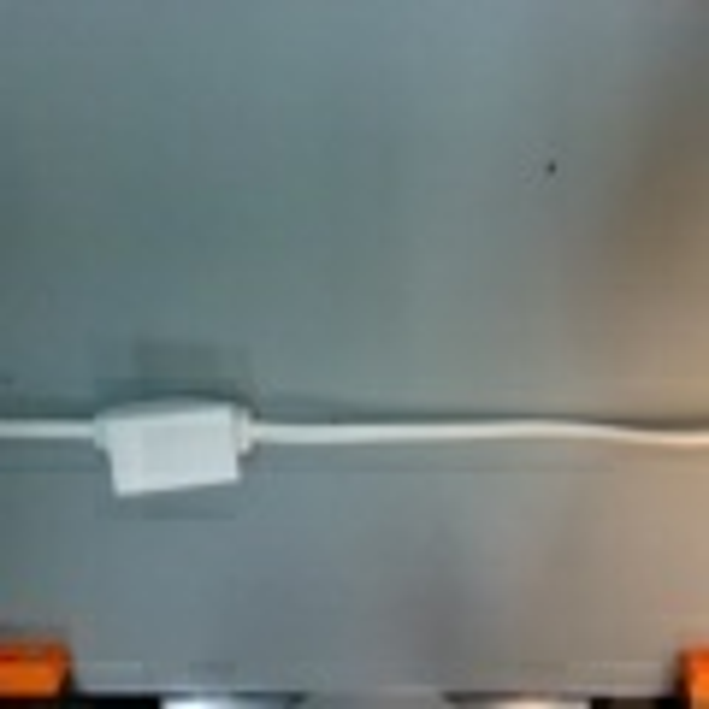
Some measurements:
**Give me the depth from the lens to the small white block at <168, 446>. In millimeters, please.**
322 mm

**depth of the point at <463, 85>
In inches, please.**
11.8 in

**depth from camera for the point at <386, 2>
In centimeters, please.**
29.0 cm

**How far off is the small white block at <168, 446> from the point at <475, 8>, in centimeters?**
18.1 cm

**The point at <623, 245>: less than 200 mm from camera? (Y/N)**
N

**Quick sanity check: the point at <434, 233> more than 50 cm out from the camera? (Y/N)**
N

